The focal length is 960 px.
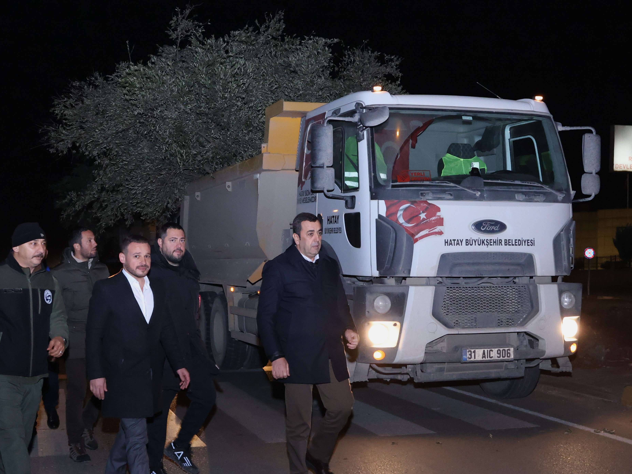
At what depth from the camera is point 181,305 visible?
6.92 meters

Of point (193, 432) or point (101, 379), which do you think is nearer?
point (101, 379)

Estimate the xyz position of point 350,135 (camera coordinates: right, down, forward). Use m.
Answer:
(0.34, -1.00, 9.62)

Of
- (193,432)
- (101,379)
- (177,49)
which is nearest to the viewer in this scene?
(101,379)

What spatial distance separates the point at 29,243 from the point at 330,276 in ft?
6.78

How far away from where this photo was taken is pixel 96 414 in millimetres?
8322

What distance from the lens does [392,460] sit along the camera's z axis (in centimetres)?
778

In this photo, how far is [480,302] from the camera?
9422 millimetres

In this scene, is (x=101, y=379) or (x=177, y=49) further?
(x=177, y=49)

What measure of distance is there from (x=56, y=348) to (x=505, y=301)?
16.6 feet

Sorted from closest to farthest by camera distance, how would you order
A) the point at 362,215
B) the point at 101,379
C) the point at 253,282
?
the point at 101,379
the point at 362,215
the point at 253,282

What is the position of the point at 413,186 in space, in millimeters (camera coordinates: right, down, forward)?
(931, -480, 9359)

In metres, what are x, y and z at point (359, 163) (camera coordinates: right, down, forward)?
(0.42, -0.71, 9.45)

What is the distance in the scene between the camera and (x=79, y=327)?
26.3 feet

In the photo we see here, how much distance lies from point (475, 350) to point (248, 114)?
11716 mm

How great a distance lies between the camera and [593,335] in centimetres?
1757

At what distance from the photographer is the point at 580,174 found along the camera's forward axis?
34.4ft

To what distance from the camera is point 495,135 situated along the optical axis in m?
10.2

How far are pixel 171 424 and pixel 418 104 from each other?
161 inches

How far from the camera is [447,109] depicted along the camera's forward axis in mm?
9990

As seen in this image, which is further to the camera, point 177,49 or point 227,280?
point 177,49

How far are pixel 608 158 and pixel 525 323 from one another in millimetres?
60647

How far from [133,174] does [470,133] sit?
13162 millimetres
